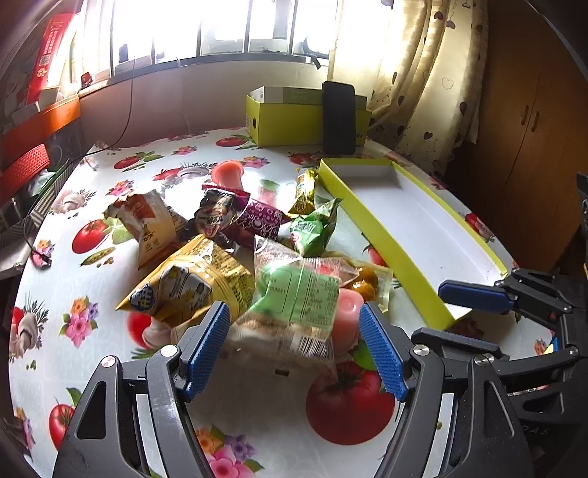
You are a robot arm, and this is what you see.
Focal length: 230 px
closer one? point (x=432, y=199) / point (x=219, y=355)
A) point (x=219, y=355)
B) point (x=432, y=199)
A) point (x=219, y=355)

Is the camera more than 27 cm away from point (x=428, y=295)?
A) No
B) Yes
A) No

Which one is deeper in the image, point (x=365, y=277) or point (x=118, y=367)?
A) point (x=365, y=277)
B) point (x=118, y=367)
A) point (x=365, y=277)

For my depth test, please say which of point (x=438, y=166) and point (x=127, y=232) is the farther object.
A) point (x=438, y=166)
B) point (x=127, y=232)
A) point (x=438, y=166)

What distance is there between point (x=428, y=295) and point (x=127, y=232)?
A) 52.5 cm
B) 33.5 cm
B) 33.5 cm

